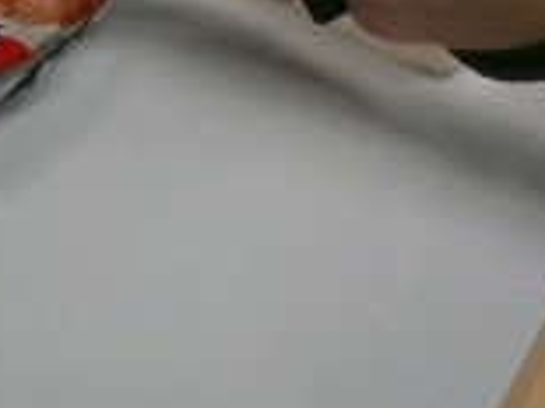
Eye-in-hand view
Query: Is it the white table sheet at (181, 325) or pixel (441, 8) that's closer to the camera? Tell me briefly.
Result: The closer one is the white table sheet at (181, 325).
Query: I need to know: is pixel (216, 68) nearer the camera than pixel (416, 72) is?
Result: yes
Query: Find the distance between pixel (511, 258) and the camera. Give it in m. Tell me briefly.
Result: The depth is 0.318 meters.
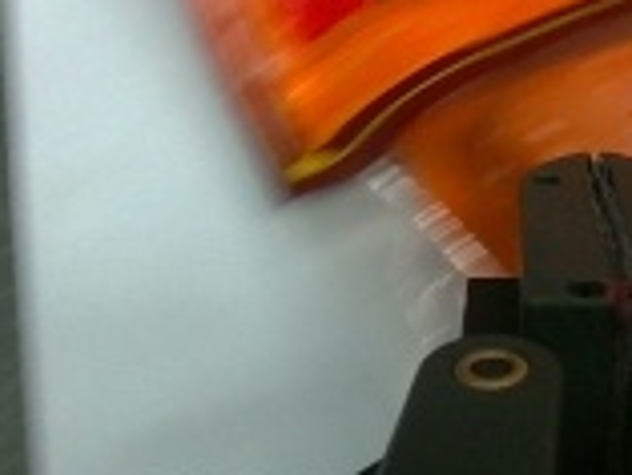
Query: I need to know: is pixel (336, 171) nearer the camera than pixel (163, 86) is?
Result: yes
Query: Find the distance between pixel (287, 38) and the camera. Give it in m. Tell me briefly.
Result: The depth is 0.142 meters.
